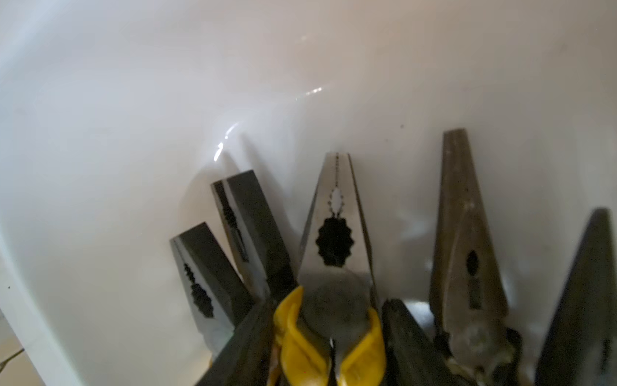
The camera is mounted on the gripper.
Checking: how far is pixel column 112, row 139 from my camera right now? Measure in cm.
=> roughly 13.2 cm
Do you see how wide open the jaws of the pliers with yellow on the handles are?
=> No, the jaws of those pliers are closed, with their tips together.
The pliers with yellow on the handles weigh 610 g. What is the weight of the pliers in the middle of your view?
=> The pliers in the middle weigh 610 g.
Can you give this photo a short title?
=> Assorted pliers on a white surface
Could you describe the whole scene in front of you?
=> Several metal pliers lie on a shiny white surface, with their jaws pointing away from the bottom of the view. The pair in the middle has bright yellow on its handles, with a pair whose jaws are open to its left and narrower, darker-jawed tools to its right. The lower edge of the view is dark and blurry.
